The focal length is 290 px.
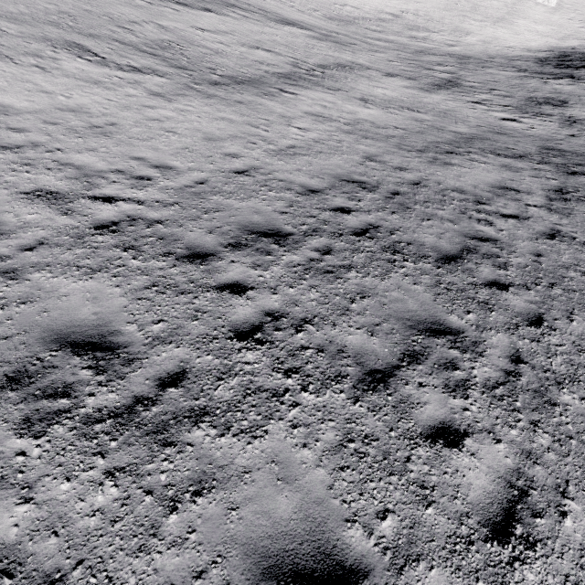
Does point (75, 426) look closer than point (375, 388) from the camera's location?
Yes

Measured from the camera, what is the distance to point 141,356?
4340 mm

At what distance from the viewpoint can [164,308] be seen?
16.4ft

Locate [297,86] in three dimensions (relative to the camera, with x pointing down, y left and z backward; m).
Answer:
(-10.81, -0.26, -15.34)

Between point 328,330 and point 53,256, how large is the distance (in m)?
5.29

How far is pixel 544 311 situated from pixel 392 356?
13.0 ft

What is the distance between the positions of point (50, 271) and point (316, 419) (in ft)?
17.2

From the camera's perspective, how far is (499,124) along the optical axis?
16188 millimetres

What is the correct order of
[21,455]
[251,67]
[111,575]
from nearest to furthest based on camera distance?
[111,575] < [21,455] < [251,67]

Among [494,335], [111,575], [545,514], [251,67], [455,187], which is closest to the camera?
[111,575]

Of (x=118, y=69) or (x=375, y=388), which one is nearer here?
(x=375, y=388)

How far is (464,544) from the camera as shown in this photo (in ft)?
10.9

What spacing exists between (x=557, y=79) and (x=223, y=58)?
33423mm

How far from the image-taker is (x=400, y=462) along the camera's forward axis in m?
3.82

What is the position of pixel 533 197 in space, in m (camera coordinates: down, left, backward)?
(-3.28, -8.36, -10.16)

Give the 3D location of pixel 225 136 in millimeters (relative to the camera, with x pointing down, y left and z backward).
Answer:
(-5395, 2326, -10125)

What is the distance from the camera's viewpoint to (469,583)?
3.09 meters

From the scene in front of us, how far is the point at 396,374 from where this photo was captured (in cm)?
470

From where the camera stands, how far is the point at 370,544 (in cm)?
320

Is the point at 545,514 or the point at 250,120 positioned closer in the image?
the point at 545,514

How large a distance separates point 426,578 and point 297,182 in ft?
28.2

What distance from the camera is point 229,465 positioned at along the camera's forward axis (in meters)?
3.53

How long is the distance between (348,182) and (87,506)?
928 cm
